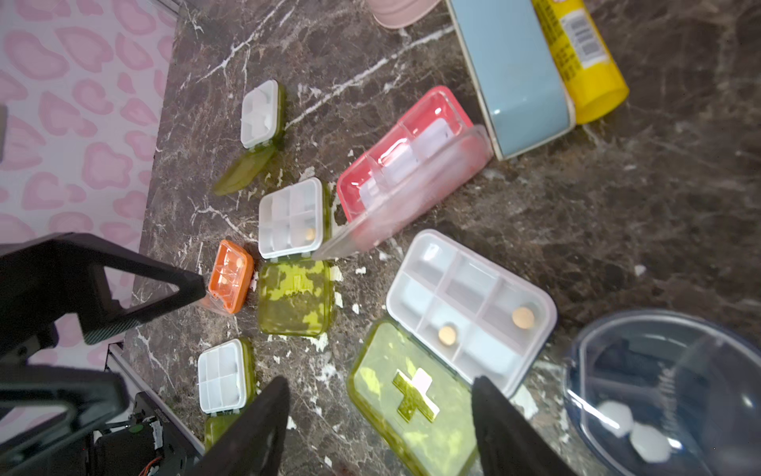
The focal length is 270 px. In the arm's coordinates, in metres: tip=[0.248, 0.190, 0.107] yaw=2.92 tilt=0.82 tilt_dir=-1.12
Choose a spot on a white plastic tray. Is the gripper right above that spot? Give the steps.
White plastic tray: at (469, 304)
Spot straight below the gripper: (455, 345)
Gap right in the image ≈ 0.009 m
Gap up in the image ≈ 0.024 m
Image right, in the arm's axes = (cos(yaw), sin(yaw)) = (cos(2.92), sin(2.92)) = (-0.976, 0.220)
Image up, in the arm's axes = (-sin(yaw), cos(yaw)) = (-0.220, -0.976)
Move = gap right × image right + gap up × image up = 0.009 × (-0.976, 0.220) + 0.024 × (-0.220, -0.976) = (-0.014, -0.021) m
Goal = tip + move = (0.248, 0.190) + (-0.014, -0.021) = (0.234, 0.169) m
Length of the move = √((-0.014)² + (-0.021)²) = 0.025 m
Lined up (within 0.02 m)? 0.025 ≥ 0.02, so no
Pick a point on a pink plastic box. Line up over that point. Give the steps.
Pink plastic box: at (411, 156)
Spot straight below the gripper: (455, 345)
Gap right in the image ≈ -0.033 m
Gap up in the image ≈ 0.126 m
Image right, in the arm's axes = (cos(yaw), sin(yaw)) = (cos(2.92), sin(2.92)) = (-0.976, 0.220)
Image up, in the arm's axes = (-sin(yaw), cos(yaw)) = (-0.220, -0.976)
Move = gap right × image right + gap up × image up = -0.033 × (-0.976, 0.220) + 0.126 × (-0.220, -0.976) = (0.004, -0.130) m
Goal = tip + move = (0.248, 0.190) + (0.004, -0.130) = (0.252, 0.060) m
Length of the move = √(0.004² + (-0.130)²) = 0.130 m
Lined up already (within 0.02 m)? 0.130 ≥ 0.02, so no
